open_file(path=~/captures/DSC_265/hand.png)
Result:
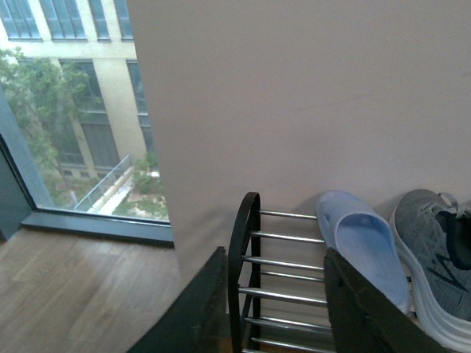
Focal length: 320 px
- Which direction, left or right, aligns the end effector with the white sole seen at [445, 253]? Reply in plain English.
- It's right for the white sole seen at [445, 253].
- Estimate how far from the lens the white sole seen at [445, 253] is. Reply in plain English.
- 35.9 centimetres, roughly.
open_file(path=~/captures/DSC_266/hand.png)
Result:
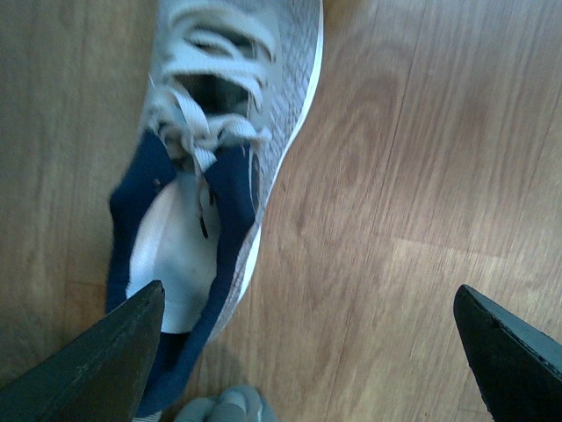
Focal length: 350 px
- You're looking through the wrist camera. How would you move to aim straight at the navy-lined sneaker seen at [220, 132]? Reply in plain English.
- 3.2 centimetres to the left and 2.8 centimetres up, then it's aligned.
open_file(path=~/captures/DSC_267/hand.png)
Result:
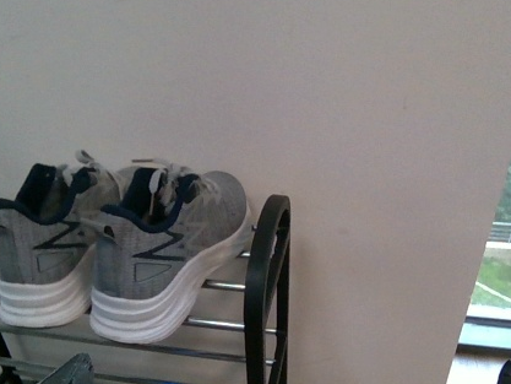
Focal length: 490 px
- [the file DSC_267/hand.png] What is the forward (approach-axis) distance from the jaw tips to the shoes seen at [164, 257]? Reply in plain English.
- The shoes seen at [164, 257] is 28.5 centimetres ahead.
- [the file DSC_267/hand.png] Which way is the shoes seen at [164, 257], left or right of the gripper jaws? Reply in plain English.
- Easy: left.
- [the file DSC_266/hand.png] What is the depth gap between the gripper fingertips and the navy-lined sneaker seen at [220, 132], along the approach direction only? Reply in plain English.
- It's 6.2 centimetres.
